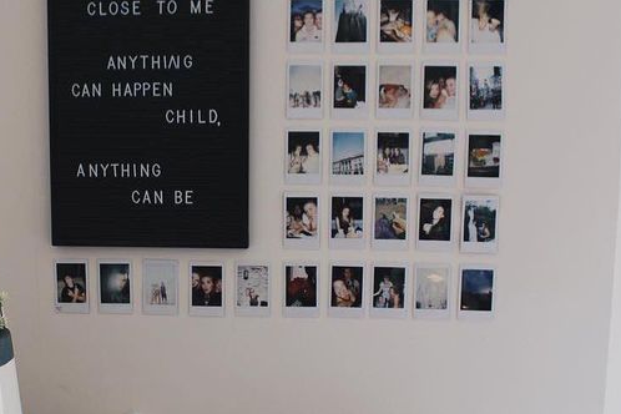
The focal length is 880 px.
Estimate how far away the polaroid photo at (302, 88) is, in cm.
158.6
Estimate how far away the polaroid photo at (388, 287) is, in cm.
161.7
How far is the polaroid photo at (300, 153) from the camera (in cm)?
160.0
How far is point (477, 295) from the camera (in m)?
1.601
